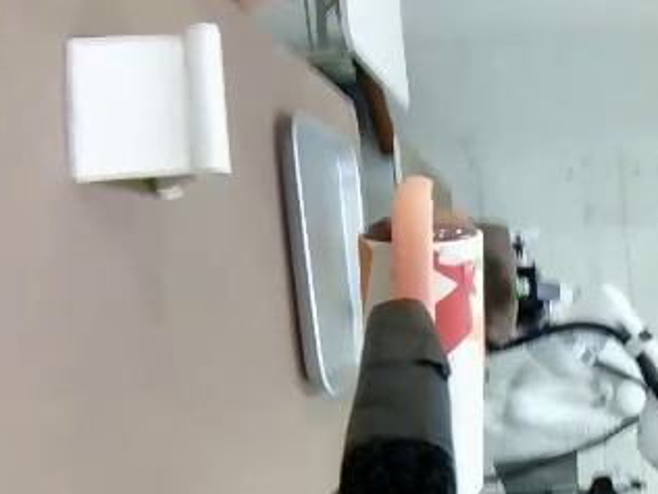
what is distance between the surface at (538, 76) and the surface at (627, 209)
0.89 metres

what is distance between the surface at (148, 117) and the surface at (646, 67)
3.94 metres

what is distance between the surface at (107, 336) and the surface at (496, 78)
3.86 metres

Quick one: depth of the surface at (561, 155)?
3.97 metres

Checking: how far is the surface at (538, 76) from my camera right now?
4.03 metres

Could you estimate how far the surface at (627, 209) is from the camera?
3.86 metres

